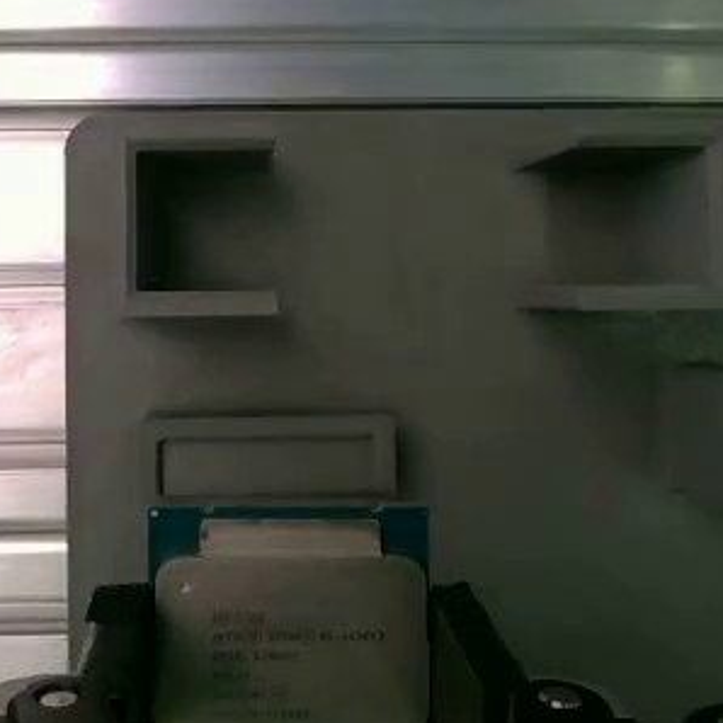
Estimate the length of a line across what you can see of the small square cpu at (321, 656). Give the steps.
Actual span: about 4.1 cm
Edge pixels: (158, 656), (428, 656)
Apparent span = 428 - 158 = 270 px
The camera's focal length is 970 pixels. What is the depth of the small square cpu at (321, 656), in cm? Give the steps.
Distance = focal length * actual span / apparent span = 970 * 4.1 / 270 = 14.7 cm
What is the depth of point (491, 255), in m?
0.231
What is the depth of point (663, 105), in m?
0.242
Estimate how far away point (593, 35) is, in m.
0.242
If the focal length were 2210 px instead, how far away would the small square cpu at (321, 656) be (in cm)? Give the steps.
Distance = focal length * actual span / apparent span = 2210 * 4.1 / 270 = 33.6 cm
